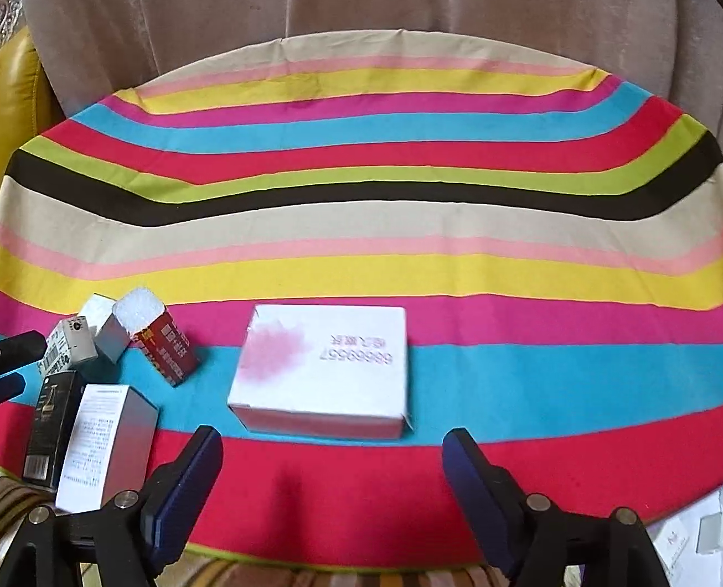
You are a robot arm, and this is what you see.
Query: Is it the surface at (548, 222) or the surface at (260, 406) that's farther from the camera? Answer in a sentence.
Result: It's the surface at (548, 222).
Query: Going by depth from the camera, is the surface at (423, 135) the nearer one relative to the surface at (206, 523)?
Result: no
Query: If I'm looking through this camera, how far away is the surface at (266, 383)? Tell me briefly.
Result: Close to 15.6 cm.
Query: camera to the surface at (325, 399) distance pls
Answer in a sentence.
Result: I'd estimate 14.9 cm.
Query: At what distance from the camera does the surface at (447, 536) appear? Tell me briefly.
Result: Somewhere near 13.0 cm.
